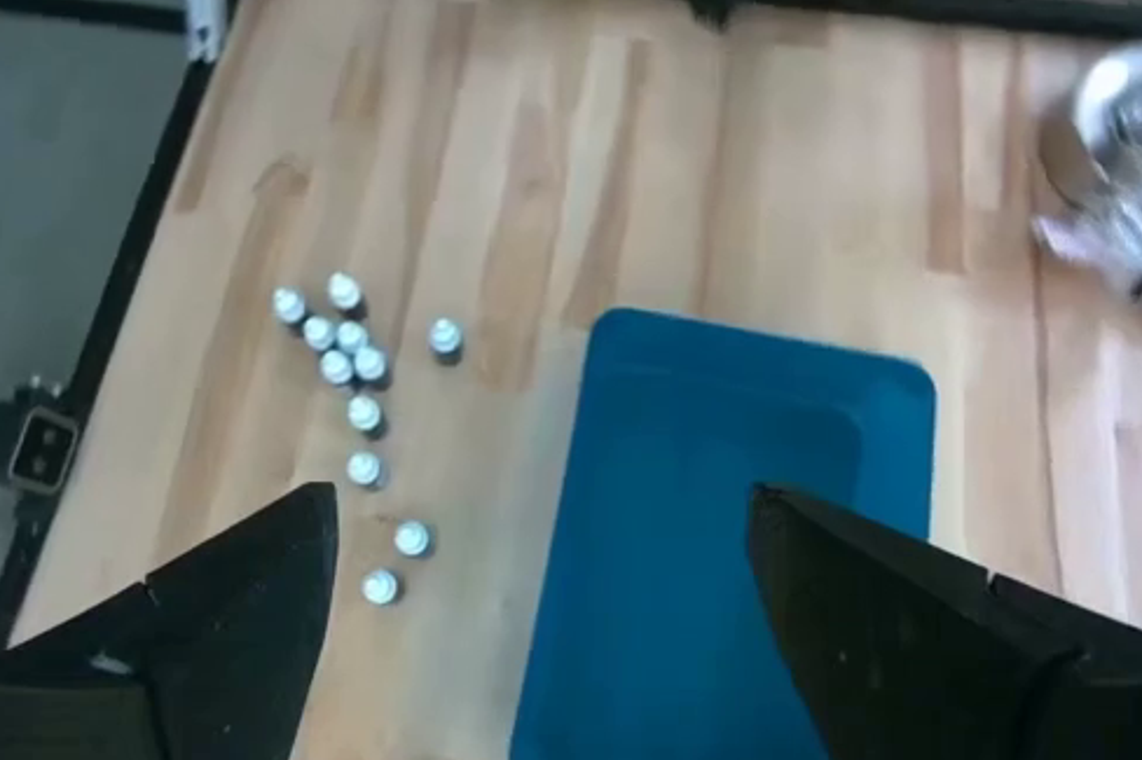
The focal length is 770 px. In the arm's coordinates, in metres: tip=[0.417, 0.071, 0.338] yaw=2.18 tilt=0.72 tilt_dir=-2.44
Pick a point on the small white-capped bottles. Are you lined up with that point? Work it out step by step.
Small white-capped bottles: pixel (368, 365)
Where the gripper would land, going straight down: (556, 641)
Offset right in the picture ≈ -0.107 m
Offset up in the picture ≈ 0.153 m
Picture right, in the arm's axes = (cos(yaw), sin(yaw)) = (cos(2.18), sin(2.18)) = (-0.572, 0.820)
Picture up, in the arm's axes = (-sin(yaw), cos(yaw)) = (-0.820, -0.572)
Move = offset right * picture right + offset up * picture up = -0.107 * (-0.572, 0.820) + 0.153 * (-0.820, -0.572) = (-0.064, -0.175) m
Goal = tip + move = (0.417, 0.071) + (-0.064, -0.175) = (0.353, -0.104) m
Distance to move = sqrt((-0.064)^2 + (-0.175)^2) = 0.186 m
Lined up (within 0.02 m)? 0.186 >= 0.02, so no
